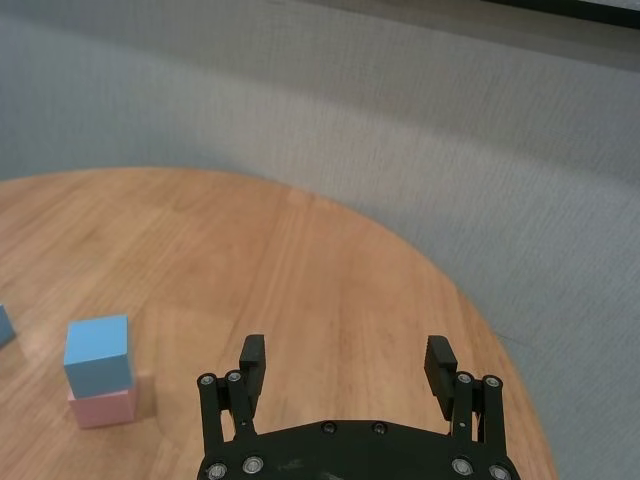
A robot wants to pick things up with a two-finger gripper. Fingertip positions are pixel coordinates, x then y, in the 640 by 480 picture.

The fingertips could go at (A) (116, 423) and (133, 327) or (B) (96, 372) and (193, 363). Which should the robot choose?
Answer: A

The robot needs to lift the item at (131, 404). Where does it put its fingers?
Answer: [[53, 378], [156, 368]]

